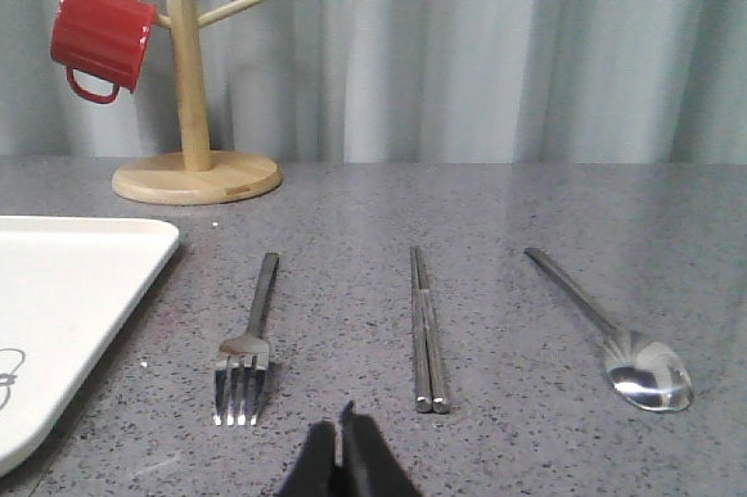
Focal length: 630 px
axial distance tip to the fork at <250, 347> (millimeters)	170
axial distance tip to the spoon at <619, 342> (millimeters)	188
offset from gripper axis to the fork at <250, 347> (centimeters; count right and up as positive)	[-4.2, -5.6]
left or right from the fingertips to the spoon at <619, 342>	right
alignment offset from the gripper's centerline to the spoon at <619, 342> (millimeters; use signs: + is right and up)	[137, -61]
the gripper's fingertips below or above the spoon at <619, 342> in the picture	below
